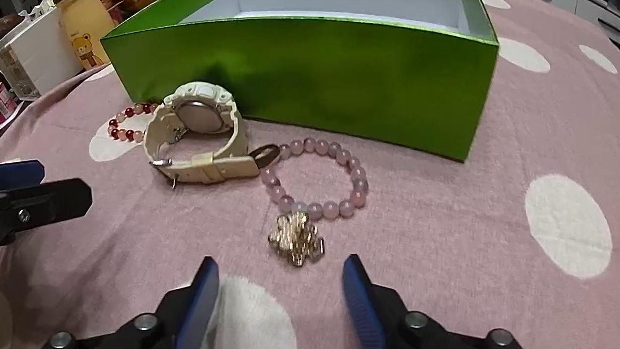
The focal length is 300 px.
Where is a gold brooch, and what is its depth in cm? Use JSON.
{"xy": [298, 242], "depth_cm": 12.9}
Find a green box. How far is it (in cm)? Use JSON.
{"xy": [383, 48], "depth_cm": 12.3}
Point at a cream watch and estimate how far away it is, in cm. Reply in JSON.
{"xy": [205, 108], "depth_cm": 17.5}
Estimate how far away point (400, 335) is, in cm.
7.2
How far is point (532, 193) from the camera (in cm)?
12.8
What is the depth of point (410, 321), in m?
0.074
